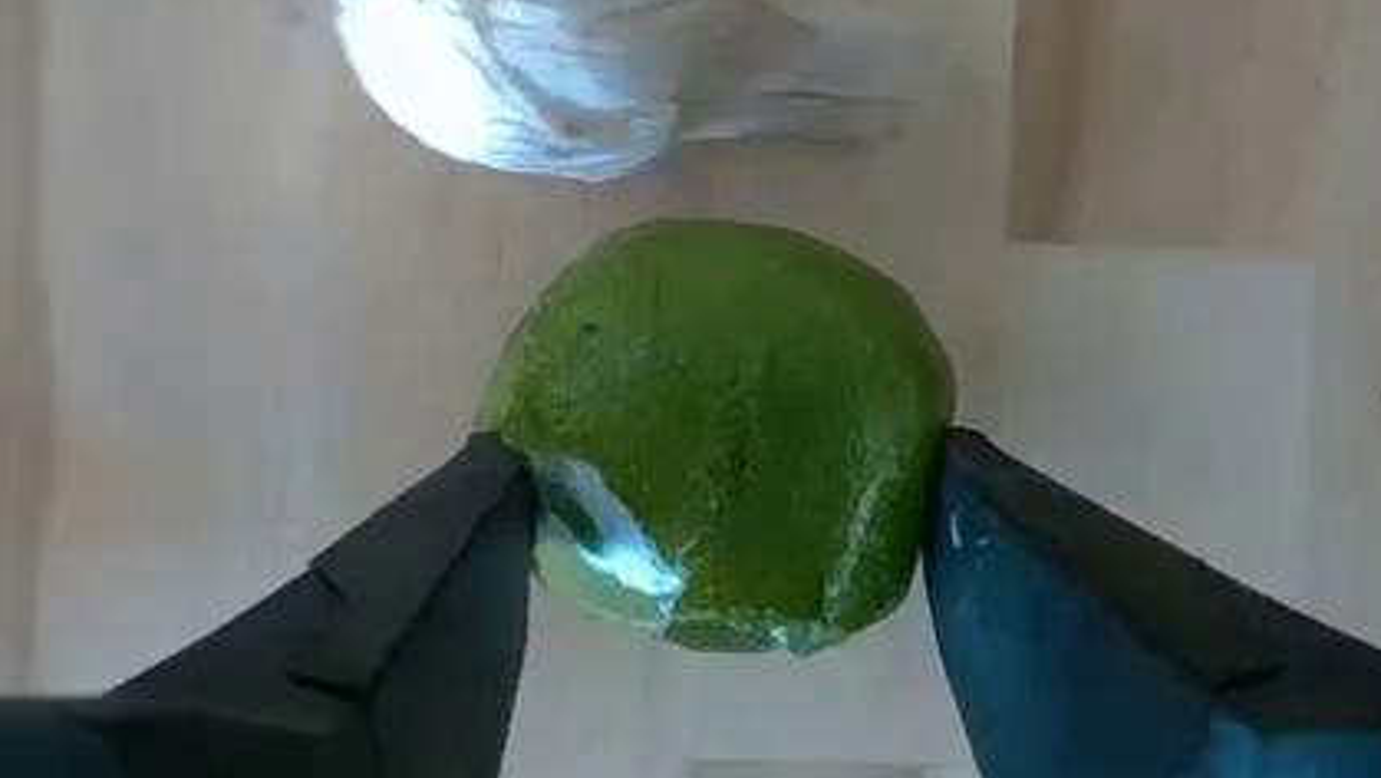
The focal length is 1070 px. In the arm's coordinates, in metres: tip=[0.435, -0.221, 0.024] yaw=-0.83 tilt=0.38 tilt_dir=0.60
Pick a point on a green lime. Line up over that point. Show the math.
Green lime: pixel (720, 387)
Going straight down, the gripper lands at: (735, 489)
Error right in the picture ≈ -0.003 m
Error up in the picture ≈ 0.011 m
Picture right, in the arm's axes = (cos(yaw), sin(yaw)) = (cos(-0.83), sin(-0.83)) = (0.675, -0.738)
Picture up, in the arm's axes = (-sin(yaw), cos(yaw)) = (0.738, 0.675)
Move = error right × picture right + error up × picture up = -0.003 × (0.675, -0.738) + 0.011 × (0.738, 0.675) = (0.006, 0.010) m
New position = tip + move = (0.435, -0.221) + (0.006, 0.010) = (0.441, -0.211) m
Length of the move = √(0.006² + 0.010²) = 0.012 m
Lined up before the move (within 0.02 m)? 0.012 < 0.02, so yes
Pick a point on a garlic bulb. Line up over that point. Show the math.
Garlic bulb: pixel (552, 44)
Going straight down, the gripper lands at: (735, 489)
Error right in the picture ≈ -0.018 m
Error up in the picture ≈ 0.042 m
Picture right, in the arm's axes = (cos(yaw), sin(yaw)) = (cos(-0.83), sin(-0.83)) = (0.675, -0.738)
Picture up, in the arm's axes = (-sin(yaw), cos(yaw)) = (0.738, 0.675)
Move = error right × picture right + error up × picture up = -0.018 × (0.675, -0.738) + 0.042 × (0.738, 0.675) = (0.019, 0.042) m
New position = tip + move = (0.435, -0.221) + (0.019, 0.042) = (0.454, -0.179) m
Length of the move = √(0.019² + 0.042²) = 0.046 m
Lined up before the move (within 0.02 m)? 0.046 ≥ 0.02, so no
